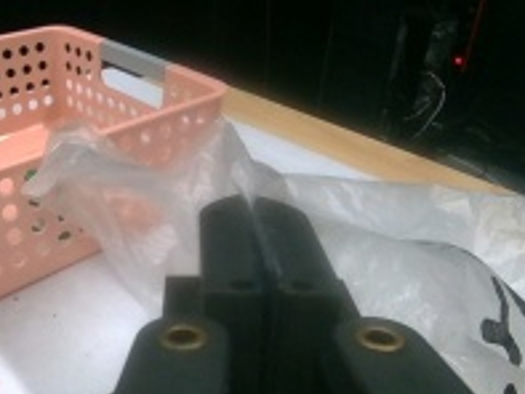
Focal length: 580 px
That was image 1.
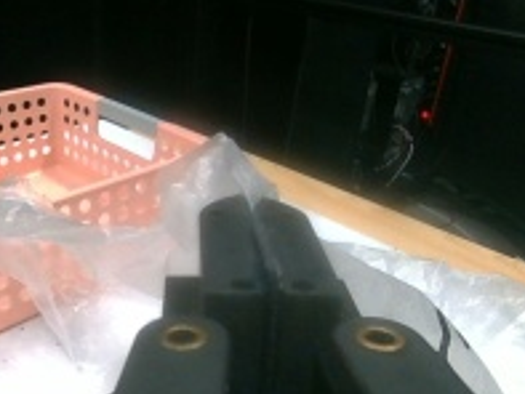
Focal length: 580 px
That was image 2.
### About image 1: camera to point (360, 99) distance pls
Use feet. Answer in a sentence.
The range from the camera to point (360, 99) is 5.7 ft.

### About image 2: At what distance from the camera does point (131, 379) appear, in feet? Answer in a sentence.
In camera coordinates, point (131, 379) has a depth of 0.2 ft.

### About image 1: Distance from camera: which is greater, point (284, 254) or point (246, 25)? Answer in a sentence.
Of point (284, 254) and point (246, 25), the camera is farther from point (246, 25).

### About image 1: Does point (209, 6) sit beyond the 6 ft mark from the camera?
no

